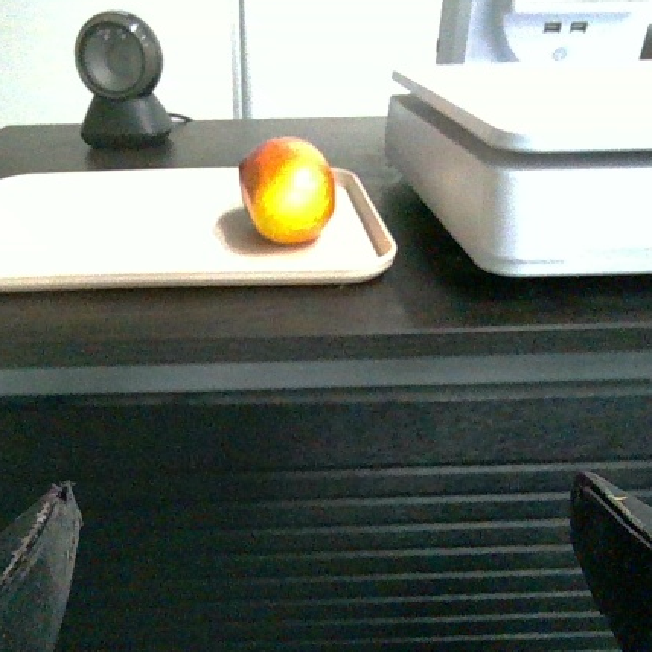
> What would you say the width of the mango is? Tell me briefly.
Edge to edge, the mango spans 0.060 metres.
> Estimate depth: the mango. Tell me briefly.
In this image, the depth of the mango is roughly 0.376 metres.
